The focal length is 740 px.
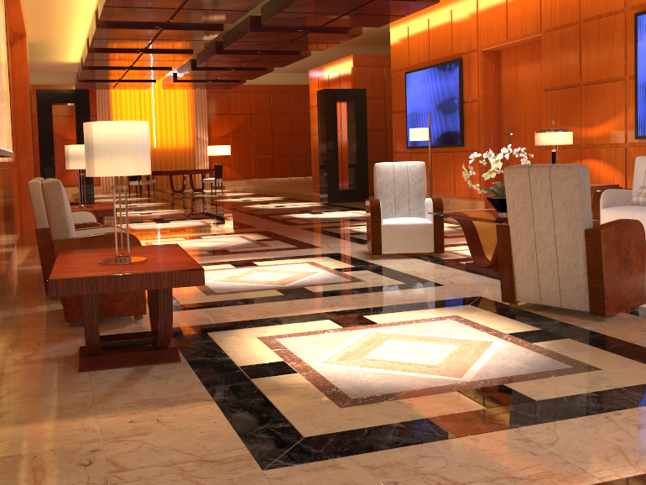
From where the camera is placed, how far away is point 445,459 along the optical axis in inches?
104

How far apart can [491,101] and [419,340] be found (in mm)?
8395

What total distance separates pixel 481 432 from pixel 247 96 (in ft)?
82.7

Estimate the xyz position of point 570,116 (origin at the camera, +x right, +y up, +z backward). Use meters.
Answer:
(3.26, 1.67, -9.87)

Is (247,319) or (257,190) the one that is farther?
(257,190)

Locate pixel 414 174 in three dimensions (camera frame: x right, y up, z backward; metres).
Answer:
(0.97, 0.72, -7.90)

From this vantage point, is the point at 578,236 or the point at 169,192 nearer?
the point at 578,236

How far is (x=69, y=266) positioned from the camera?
12.5 ft

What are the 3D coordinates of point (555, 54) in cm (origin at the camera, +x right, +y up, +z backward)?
(314, 254, -1003)

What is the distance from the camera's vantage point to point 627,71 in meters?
8.84

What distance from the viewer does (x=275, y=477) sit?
2514 mm

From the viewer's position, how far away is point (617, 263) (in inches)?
181

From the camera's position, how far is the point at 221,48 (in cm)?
1567

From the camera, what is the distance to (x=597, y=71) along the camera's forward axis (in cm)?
932

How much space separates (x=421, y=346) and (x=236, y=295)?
2027mm

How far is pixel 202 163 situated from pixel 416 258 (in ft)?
65.9

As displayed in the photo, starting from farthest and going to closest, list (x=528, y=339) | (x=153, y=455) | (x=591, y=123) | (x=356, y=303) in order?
(x=591, y=123) > (x=356, y=303) > (x=528, y=339) > (x=153, y=455)

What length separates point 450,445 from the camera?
2.75 metres

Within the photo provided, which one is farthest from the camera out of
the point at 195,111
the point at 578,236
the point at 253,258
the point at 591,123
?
the point at 195,111

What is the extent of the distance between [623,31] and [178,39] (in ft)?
26.0

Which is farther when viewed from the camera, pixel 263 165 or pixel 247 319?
pixel 263 165

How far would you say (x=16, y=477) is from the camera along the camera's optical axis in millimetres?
2554

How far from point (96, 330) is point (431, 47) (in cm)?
1069
